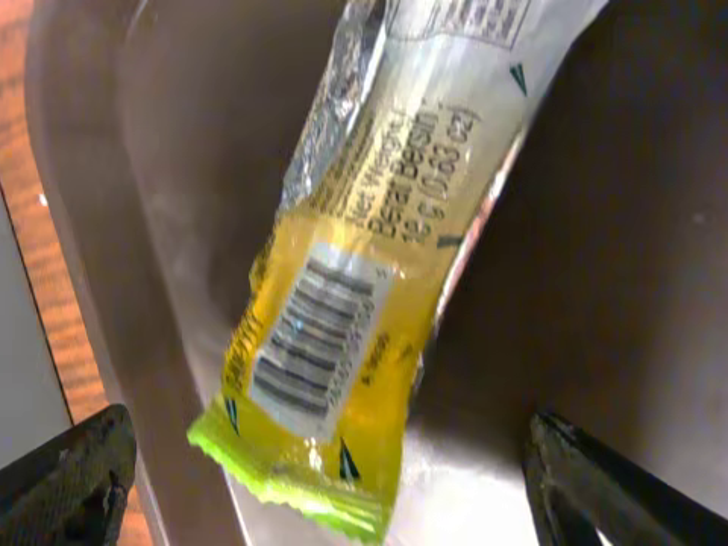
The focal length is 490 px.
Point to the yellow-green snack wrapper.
(x=343, y=304)

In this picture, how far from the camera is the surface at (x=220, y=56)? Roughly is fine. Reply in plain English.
Looks like 115 mm.

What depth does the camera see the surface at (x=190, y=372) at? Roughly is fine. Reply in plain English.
The camera is 128 mm from the surface at (x=190, y=372).

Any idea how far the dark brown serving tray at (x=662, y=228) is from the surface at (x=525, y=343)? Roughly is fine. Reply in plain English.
Somewhere around 32 mm.

